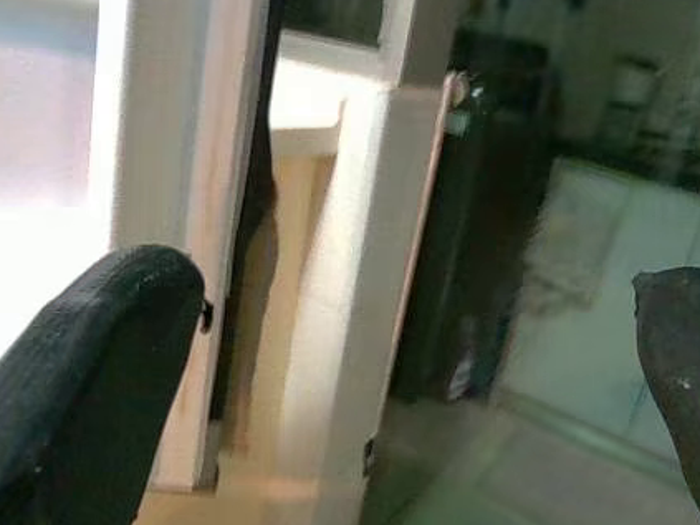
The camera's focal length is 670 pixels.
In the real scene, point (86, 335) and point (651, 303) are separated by 7.3 centimetres, point to point.
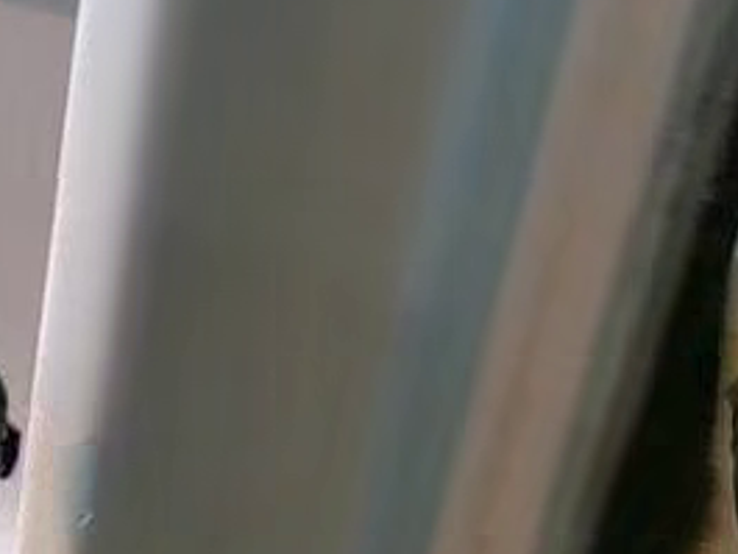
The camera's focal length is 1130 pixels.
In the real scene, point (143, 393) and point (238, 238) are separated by 1.8 centimetres, point to point.
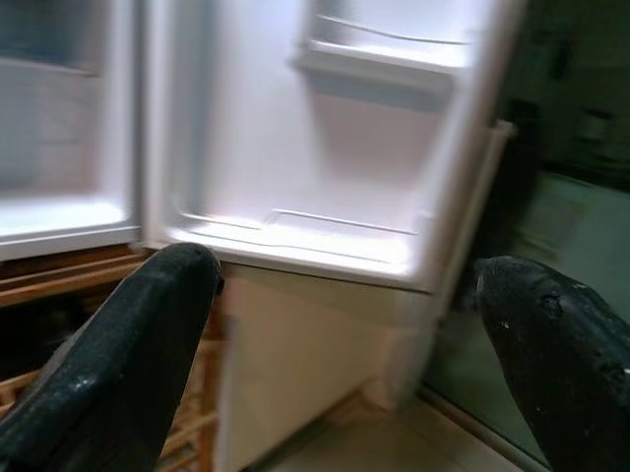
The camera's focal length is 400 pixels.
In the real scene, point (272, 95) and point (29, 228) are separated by 34.0 centimetres, point to point.
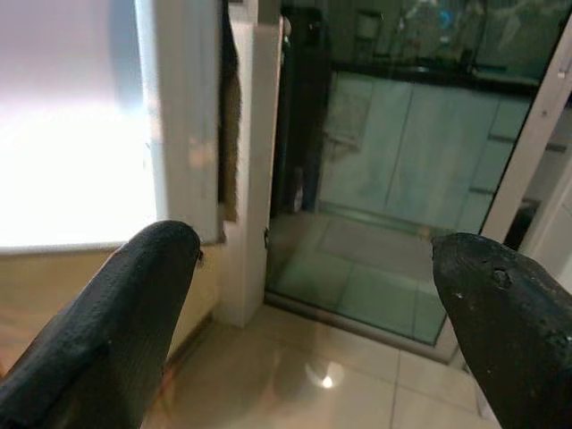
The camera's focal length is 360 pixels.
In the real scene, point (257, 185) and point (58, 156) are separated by 60.9 centimetres, point to point.
